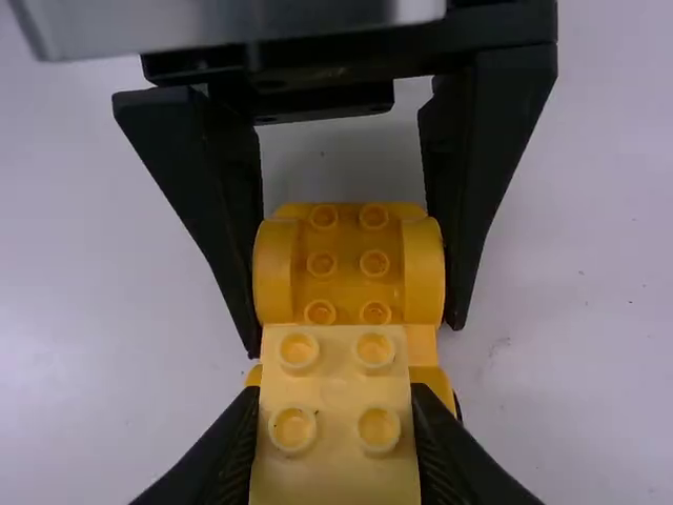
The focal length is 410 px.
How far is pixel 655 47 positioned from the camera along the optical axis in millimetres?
184

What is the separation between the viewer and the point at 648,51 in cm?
18.4

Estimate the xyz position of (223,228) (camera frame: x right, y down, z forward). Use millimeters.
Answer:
(-30, -7, 108)

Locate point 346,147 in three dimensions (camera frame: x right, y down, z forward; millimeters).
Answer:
(4, -47, 176)

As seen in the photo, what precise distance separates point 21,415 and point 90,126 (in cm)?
12.8

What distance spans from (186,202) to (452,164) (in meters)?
0.07

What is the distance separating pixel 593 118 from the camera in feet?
0.56

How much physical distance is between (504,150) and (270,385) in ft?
0.25

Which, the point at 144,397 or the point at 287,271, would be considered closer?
the point at 287,271

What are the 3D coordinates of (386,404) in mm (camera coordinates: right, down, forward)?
(10, 31, 86)

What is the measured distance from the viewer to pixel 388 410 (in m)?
0.08

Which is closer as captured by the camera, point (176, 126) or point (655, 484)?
point (176, 126)

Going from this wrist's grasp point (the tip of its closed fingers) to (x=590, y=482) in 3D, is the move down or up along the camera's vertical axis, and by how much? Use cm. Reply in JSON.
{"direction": "down", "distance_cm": 3.0}

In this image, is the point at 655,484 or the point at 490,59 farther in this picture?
the point at 655,484

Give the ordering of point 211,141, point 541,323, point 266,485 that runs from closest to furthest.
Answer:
point 266,485 < point 211,141 < point 541,323

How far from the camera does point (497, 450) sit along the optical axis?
124 mm

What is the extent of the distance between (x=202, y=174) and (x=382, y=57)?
1.96 inches

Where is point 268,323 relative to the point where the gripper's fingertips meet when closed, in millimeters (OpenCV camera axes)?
(-19, -17, 14)

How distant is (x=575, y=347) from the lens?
13.4 centimetres

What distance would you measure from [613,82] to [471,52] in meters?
0.13

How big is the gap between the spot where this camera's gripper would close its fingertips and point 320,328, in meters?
0.02

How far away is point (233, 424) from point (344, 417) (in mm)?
23

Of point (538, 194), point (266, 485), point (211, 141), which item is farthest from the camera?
point (538, 194)

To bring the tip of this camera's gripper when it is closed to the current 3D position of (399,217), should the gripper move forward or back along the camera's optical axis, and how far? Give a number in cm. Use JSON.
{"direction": "forward", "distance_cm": 2.1}

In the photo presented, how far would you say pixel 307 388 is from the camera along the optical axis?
0.09 meters

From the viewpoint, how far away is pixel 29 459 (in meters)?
0.14

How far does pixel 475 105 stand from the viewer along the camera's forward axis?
93 millimetres
